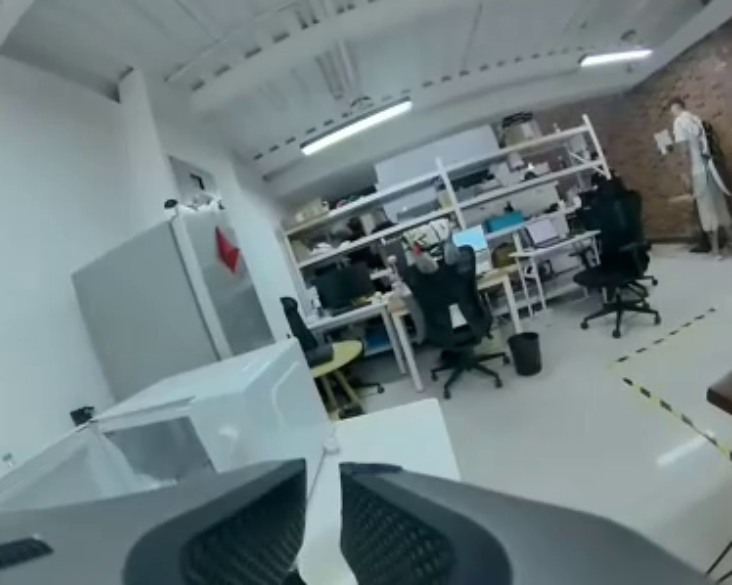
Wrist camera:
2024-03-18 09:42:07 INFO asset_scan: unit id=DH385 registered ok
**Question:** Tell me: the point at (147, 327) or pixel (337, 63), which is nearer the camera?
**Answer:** point at (147, 327)

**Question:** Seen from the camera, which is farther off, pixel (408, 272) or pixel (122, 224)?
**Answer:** pixel (408, 272)

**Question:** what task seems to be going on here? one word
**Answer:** Unclear

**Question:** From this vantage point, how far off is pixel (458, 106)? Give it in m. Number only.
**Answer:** 3.51

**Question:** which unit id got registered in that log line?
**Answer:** The registered unit id is DH385.

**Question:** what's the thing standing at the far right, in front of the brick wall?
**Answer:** It looks like a person in light-coloured clothes, or a picture of one.

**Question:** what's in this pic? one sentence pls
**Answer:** A tilted wide-angle view of a workshop or lab-style office with desks, black office chairs, loaded white shelves and part of the gripper at the bottom.

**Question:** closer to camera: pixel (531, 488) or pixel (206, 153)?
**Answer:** pixel (531, 488)

